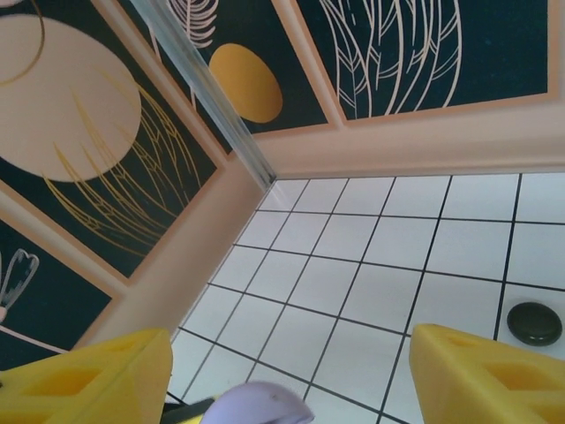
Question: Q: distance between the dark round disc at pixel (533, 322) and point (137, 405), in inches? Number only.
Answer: 17.2

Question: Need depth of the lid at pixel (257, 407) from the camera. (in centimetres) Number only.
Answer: 12.0

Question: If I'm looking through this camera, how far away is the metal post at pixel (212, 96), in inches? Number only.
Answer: 29.9

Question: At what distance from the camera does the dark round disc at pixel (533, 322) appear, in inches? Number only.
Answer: 14.8

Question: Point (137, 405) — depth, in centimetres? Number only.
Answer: 7.3

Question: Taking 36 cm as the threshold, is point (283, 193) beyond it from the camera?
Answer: yes

